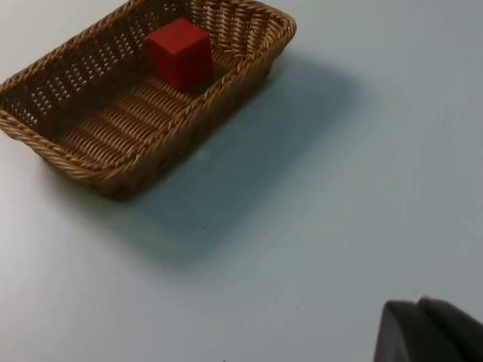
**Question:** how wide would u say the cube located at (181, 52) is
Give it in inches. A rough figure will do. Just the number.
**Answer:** 3

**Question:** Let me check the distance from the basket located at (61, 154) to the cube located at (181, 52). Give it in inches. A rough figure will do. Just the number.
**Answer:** 7

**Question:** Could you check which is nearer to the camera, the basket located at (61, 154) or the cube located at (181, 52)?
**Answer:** basket

